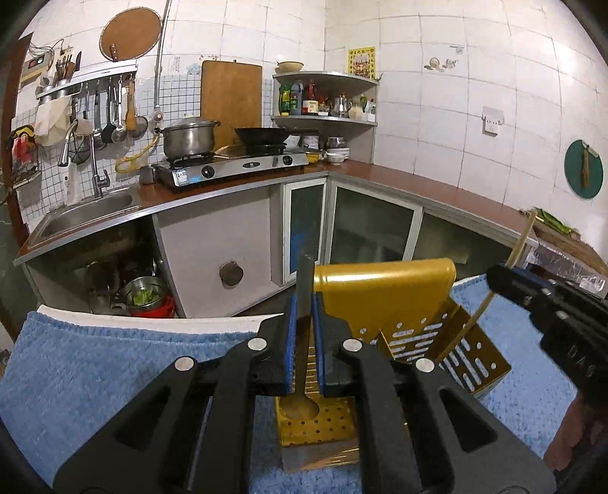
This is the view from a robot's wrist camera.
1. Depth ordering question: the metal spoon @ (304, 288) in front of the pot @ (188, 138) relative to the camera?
Yes.
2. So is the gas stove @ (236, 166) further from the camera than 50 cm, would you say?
Yes.
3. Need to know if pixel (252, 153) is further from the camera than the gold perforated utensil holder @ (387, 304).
Yes.
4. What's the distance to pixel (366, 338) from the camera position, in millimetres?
151 mm.
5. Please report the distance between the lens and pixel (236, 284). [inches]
45.7 in.
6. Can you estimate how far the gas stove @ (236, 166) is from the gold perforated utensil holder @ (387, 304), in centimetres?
93.0 cm.
